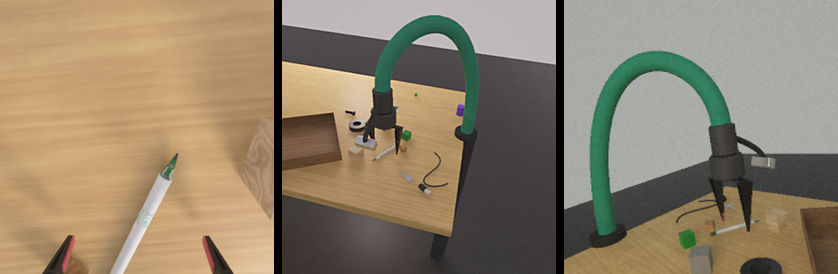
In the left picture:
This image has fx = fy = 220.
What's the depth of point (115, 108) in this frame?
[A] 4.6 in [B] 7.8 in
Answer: A
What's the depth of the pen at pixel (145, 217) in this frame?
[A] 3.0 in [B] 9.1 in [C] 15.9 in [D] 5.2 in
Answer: D
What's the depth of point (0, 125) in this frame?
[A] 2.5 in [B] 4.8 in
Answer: B
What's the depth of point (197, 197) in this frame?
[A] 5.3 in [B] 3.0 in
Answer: A
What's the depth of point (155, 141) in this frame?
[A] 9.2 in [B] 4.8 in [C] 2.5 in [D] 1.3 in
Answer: B
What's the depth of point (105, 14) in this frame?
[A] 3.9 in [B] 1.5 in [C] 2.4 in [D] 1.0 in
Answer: A
